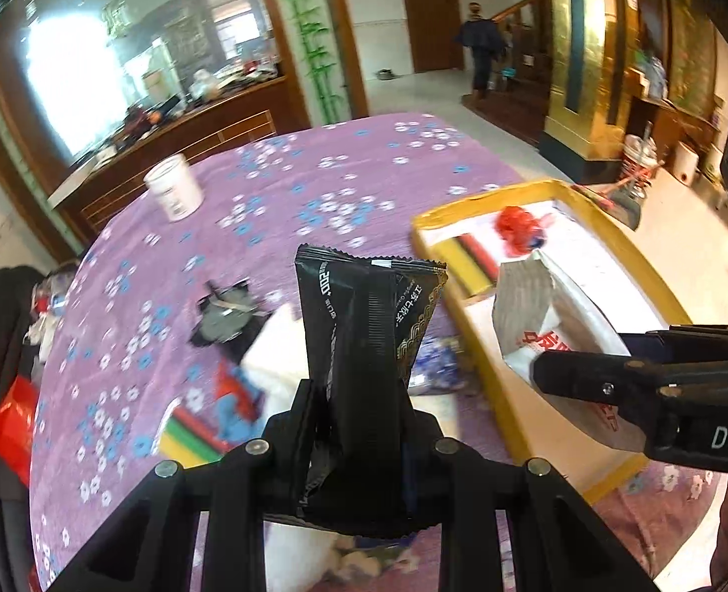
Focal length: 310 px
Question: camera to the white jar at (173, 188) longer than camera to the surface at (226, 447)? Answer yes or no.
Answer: Yes

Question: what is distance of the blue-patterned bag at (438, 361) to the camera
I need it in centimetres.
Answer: 23.2

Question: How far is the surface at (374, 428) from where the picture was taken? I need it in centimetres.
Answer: 8.4

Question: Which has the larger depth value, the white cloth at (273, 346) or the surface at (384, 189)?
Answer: surface at (384, 189)

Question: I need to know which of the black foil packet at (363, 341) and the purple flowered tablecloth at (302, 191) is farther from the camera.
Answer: purple flowered tablecloth

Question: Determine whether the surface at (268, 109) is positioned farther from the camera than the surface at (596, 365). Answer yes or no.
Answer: Yes

